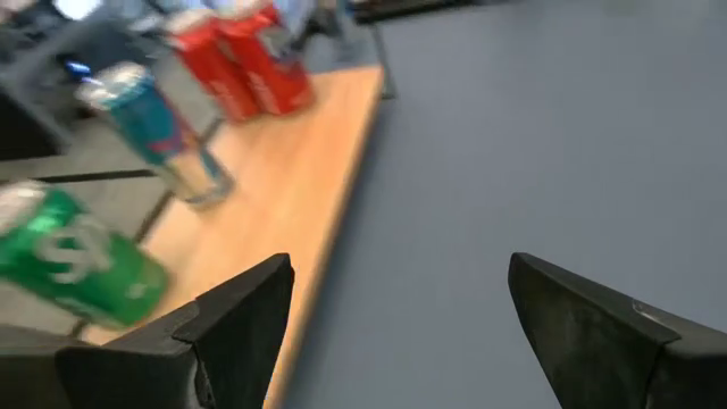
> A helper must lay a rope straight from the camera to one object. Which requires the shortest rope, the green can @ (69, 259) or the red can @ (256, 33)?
the green can
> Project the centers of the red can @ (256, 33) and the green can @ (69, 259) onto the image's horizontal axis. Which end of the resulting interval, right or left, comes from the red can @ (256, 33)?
right
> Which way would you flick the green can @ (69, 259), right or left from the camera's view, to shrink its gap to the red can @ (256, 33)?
right
